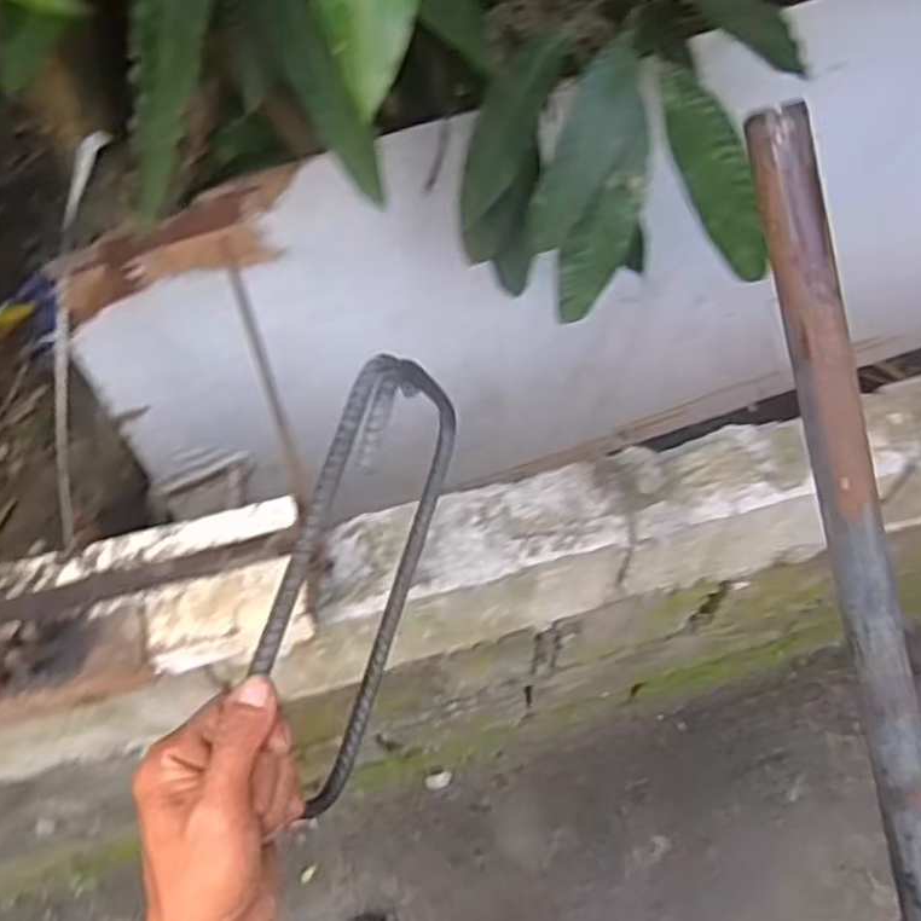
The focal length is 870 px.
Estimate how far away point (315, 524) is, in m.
0.50
